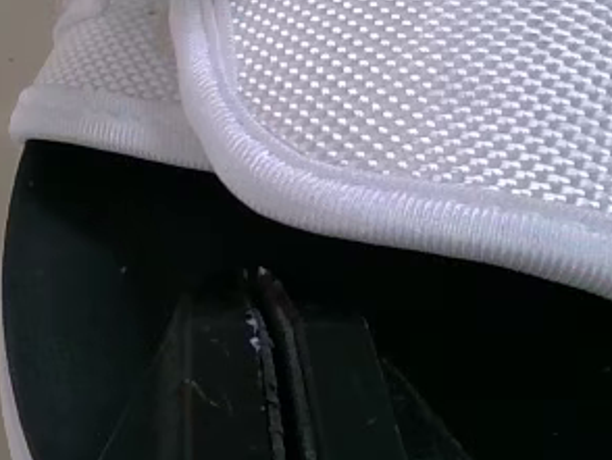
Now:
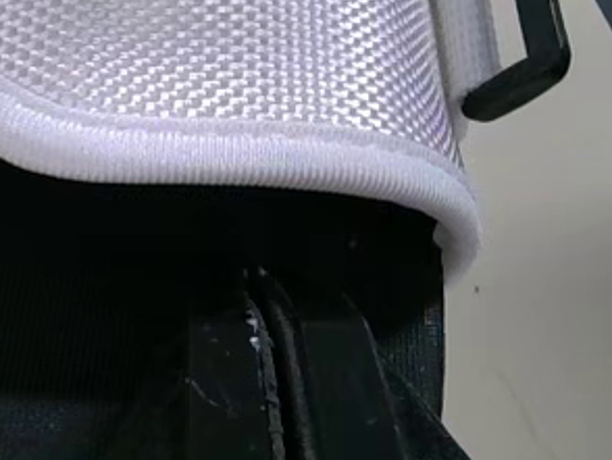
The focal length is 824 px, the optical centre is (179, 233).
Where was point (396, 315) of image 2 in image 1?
on the gripper
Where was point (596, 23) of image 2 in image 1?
out of view
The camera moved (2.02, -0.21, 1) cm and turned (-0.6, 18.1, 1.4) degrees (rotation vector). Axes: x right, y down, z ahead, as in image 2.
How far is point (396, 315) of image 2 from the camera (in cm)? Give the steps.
Match in image 1: it moves with the camera, so can't triangulate
Estimated depth ≈ 10.7 cm
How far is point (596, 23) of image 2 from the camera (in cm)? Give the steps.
Match in image 1: out of view, so can't triangulate
Estimated depth ≈ 19.9 cm
